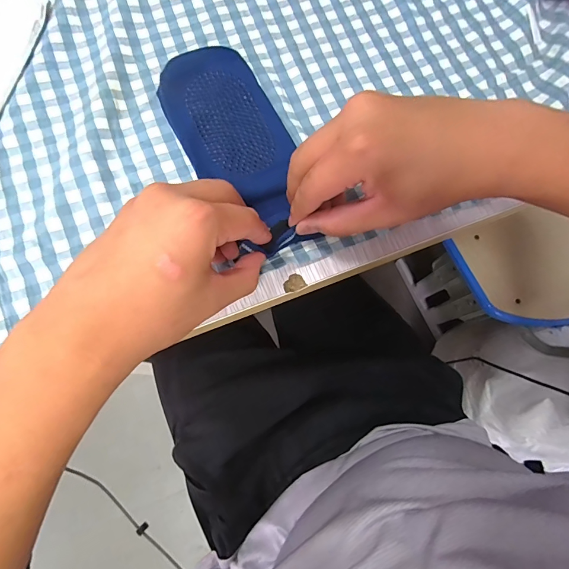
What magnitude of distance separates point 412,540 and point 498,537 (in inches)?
2.42

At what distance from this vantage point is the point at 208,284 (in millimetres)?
208

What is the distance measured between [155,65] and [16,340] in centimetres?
27.3

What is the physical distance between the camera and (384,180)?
8.09 inches

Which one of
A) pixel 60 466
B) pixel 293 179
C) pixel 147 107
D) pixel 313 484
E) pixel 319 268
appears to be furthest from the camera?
pixel 313 484

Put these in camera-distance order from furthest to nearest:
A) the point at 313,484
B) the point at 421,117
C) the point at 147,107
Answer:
the point at 313,484
the point at 147,107
the point at 421,117

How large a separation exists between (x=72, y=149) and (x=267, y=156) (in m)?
0.159

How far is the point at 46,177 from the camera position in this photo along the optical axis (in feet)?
0.966

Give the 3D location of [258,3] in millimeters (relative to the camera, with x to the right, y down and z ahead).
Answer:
(-26, -272, 348)

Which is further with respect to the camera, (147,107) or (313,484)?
(313,484)

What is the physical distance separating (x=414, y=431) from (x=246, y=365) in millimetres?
218

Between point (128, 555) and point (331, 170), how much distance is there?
44.01 inches

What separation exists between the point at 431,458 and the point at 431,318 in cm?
69.8

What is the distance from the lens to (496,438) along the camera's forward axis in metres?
0.708

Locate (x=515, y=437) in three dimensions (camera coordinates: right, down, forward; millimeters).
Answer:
(432, 285, 671)

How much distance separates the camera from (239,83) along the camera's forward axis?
318mm

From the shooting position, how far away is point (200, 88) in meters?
0.312

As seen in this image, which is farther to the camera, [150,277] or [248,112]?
[248,112]

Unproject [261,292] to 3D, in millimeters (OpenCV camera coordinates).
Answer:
(-18, 6, 279)

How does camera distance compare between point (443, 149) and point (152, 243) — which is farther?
point (443, 149)

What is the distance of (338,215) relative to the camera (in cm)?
24.4

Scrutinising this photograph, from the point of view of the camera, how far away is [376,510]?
29.5cm

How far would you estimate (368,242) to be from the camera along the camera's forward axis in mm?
291
